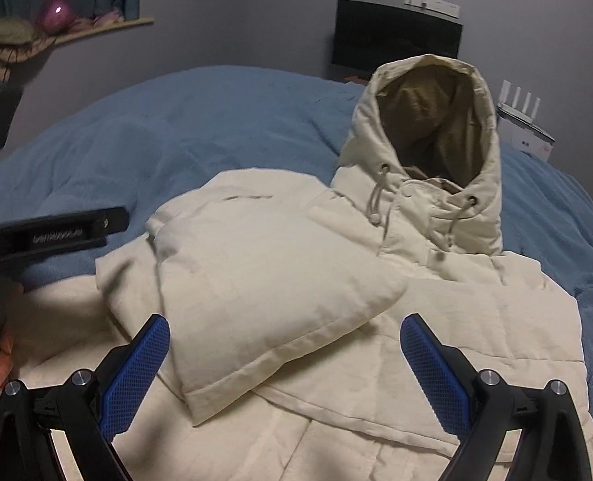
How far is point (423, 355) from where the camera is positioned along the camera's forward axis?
0.288 feet

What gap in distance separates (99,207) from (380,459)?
387mm

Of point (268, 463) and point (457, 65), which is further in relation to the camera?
point (457, 65)

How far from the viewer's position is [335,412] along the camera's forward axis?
0.183m

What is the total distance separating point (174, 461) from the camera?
0.138 metres

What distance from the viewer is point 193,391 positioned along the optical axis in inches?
5.38

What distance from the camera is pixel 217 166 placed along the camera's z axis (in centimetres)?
43.2

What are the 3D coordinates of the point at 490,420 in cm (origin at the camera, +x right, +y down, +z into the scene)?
(4.8, 4.4, 4.7)

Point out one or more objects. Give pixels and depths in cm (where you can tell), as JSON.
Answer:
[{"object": "blue blanket", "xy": [177, 123]}, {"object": "shelf", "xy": [96, 31], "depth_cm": 100.3}, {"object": "white router", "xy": [524, 123]}, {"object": "cream hooded puffer jacket", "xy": [379, 354], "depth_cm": 22.0}]

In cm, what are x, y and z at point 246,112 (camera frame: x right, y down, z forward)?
(-11.6, -30.5, 62.1)

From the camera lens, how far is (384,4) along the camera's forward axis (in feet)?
3.641

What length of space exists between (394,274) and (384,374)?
0.270ft

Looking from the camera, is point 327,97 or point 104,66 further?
point 104,66

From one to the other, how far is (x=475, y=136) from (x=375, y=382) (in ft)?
1.180

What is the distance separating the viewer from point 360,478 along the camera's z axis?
147mm

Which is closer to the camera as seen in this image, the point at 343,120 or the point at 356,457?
the point at 356,457

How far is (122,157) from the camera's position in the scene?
0.365m

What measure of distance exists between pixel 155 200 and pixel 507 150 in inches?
36.48
